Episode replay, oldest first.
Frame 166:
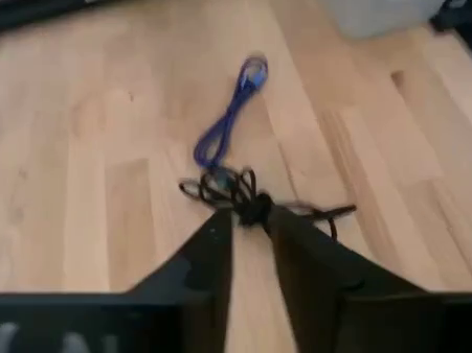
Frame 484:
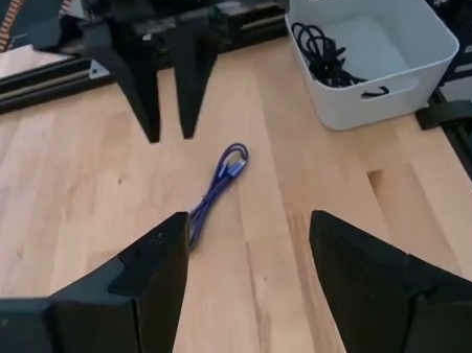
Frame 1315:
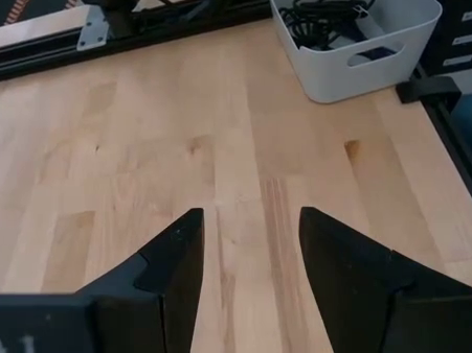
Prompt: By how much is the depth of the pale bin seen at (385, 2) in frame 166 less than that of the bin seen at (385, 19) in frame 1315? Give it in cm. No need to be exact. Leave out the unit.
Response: 5

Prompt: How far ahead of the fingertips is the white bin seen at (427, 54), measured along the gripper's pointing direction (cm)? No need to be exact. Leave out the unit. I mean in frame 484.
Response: 29

